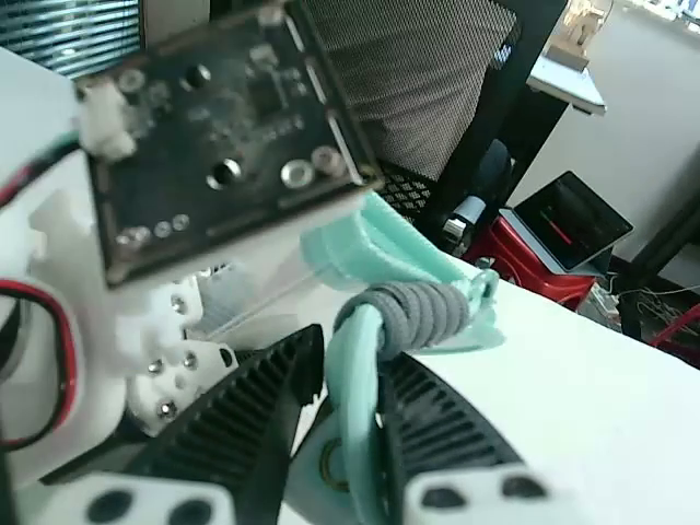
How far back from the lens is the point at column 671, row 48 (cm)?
Around 179.1 cm.
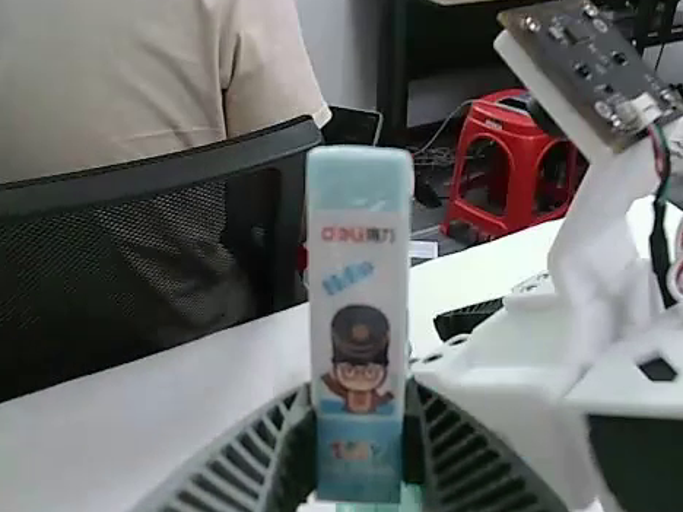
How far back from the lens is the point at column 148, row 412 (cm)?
Around 49.6 cm.
